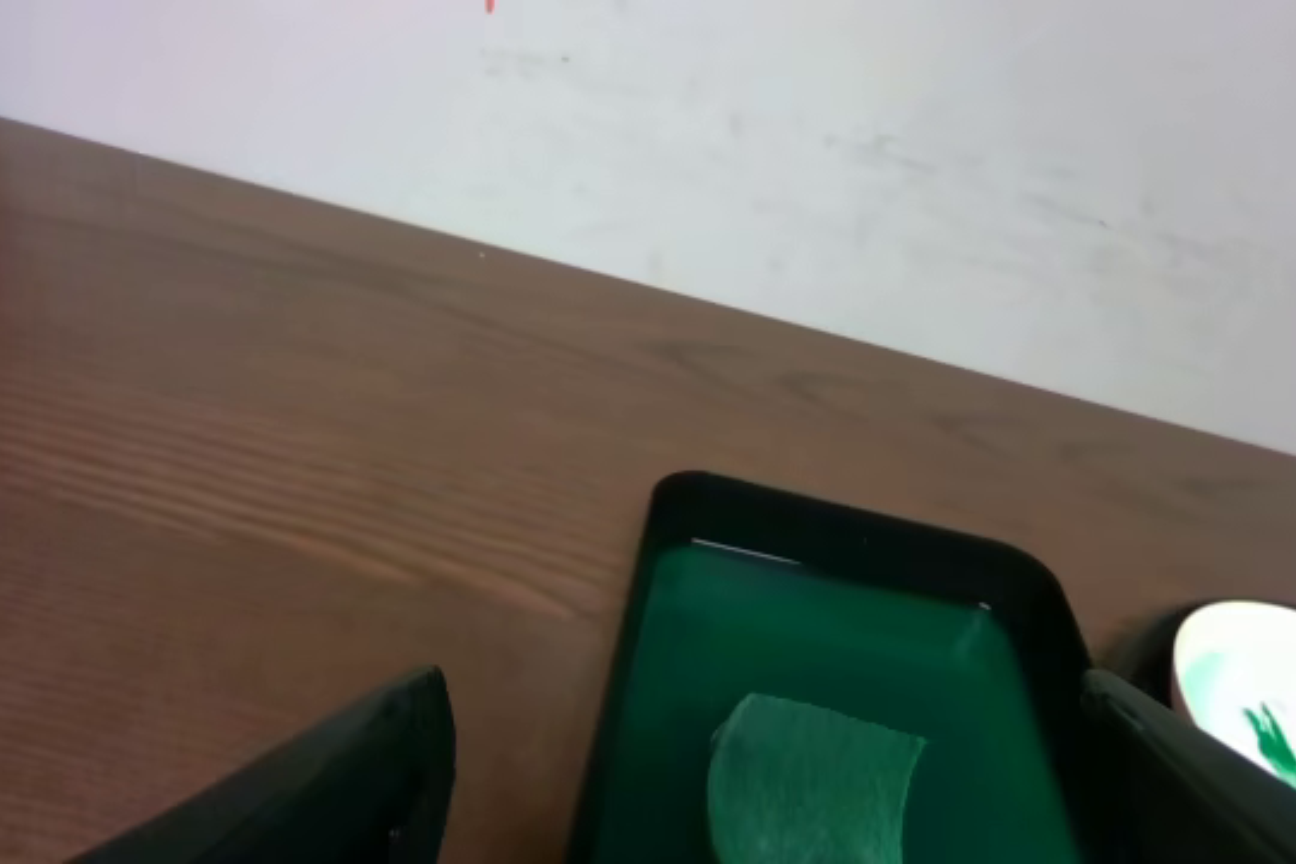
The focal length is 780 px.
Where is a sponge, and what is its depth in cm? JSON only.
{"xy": [812, 781], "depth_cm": 24.4}
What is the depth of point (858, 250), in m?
0.581
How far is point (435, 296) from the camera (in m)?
0.506
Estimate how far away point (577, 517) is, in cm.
36.4
